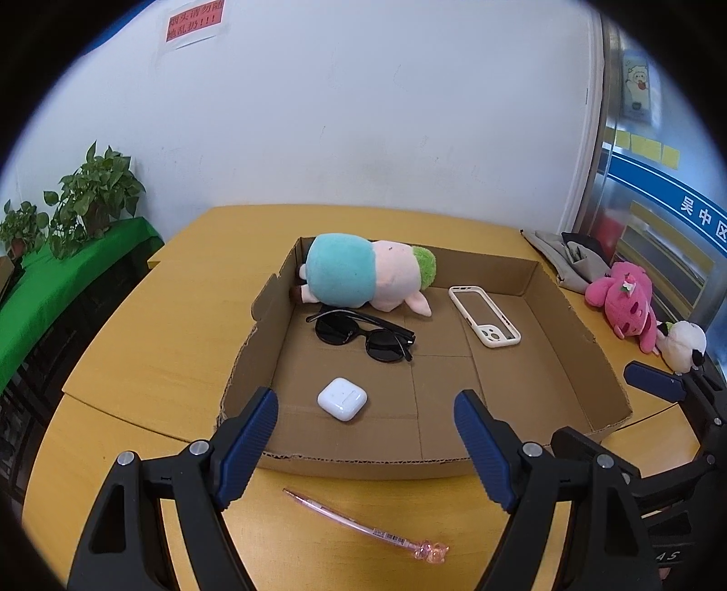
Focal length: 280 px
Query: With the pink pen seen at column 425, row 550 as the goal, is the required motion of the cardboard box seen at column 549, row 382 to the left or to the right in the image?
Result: Left
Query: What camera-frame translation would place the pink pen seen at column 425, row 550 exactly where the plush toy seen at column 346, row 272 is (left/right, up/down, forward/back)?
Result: 7.5 cm to the left, then 25.6 cm up, then 17.9 cm forward
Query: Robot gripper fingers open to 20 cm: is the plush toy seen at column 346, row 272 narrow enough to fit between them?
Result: Yes
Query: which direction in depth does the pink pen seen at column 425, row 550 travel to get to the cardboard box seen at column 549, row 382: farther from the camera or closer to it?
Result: Farther
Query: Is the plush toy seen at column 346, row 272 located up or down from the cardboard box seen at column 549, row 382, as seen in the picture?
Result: Up
